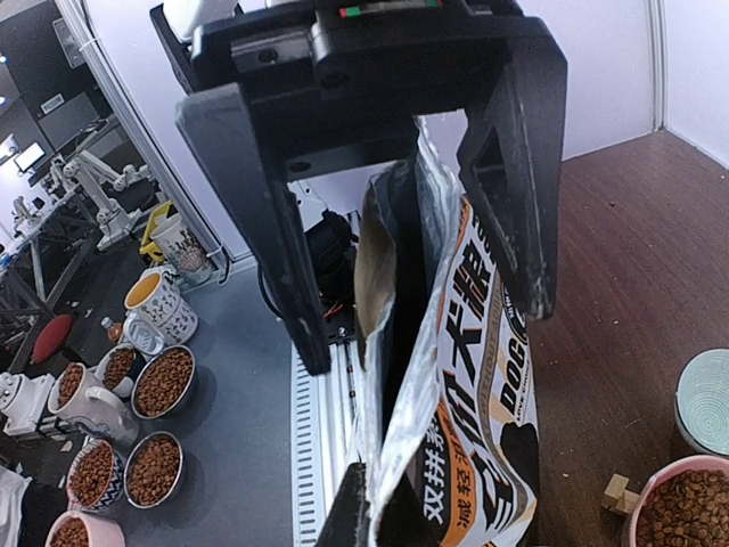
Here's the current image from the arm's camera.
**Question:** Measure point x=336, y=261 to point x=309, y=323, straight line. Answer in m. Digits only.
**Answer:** 0.447

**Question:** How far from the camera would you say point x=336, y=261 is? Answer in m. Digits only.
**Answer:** 0.541

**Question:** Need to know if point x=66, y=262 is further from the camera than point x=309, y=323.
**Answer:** Yes.

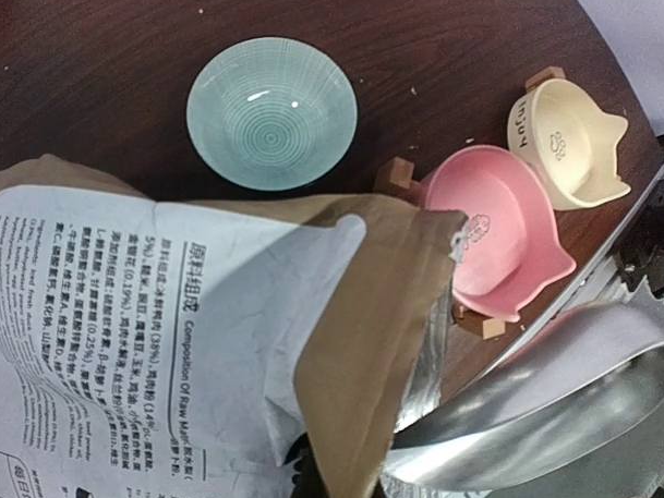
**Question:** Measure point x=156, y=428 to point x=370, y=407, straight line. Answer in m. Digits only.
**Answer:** 0.066

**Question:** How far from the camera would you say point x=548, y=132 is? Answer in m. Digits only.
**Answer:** 0.305

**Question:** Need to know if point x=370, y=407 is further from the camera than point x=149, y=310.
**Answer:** No.

